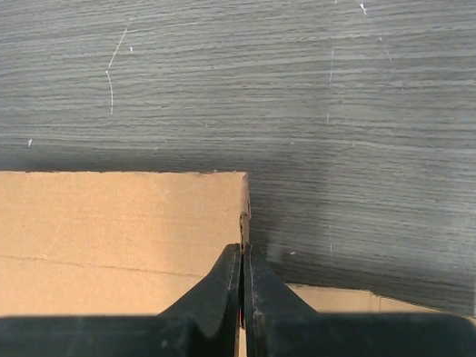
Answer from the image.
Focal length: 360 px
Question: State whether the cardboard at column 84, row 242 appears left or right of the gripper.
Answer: left

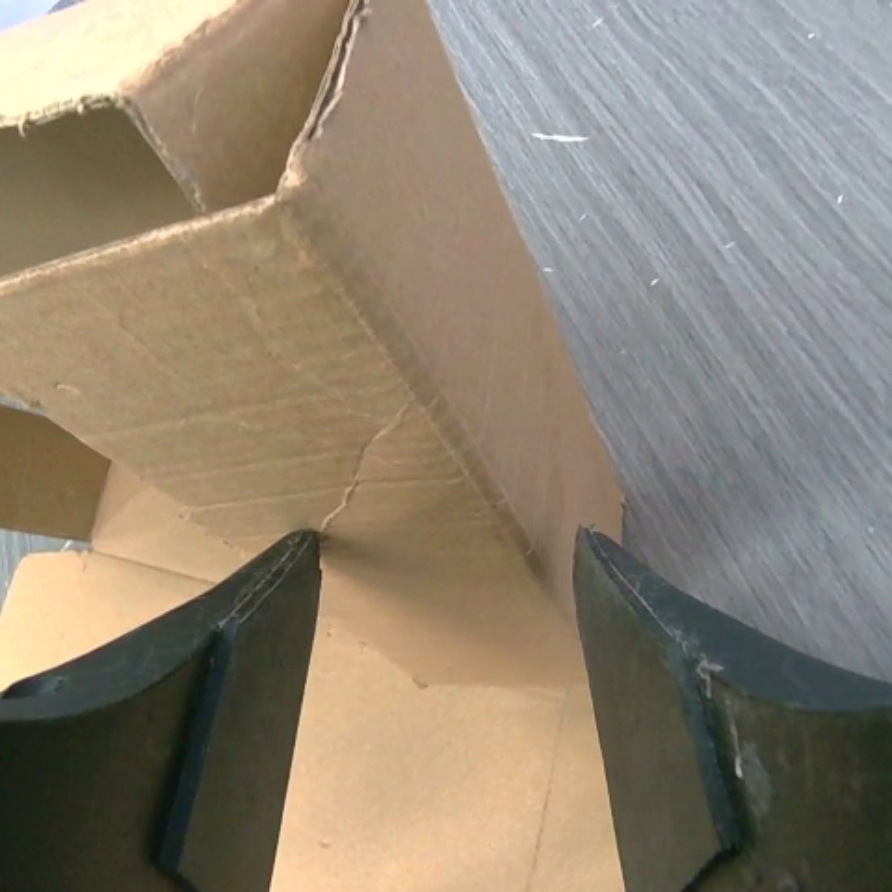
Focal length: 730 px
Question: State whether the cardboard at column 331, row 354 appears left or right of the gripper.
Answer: left

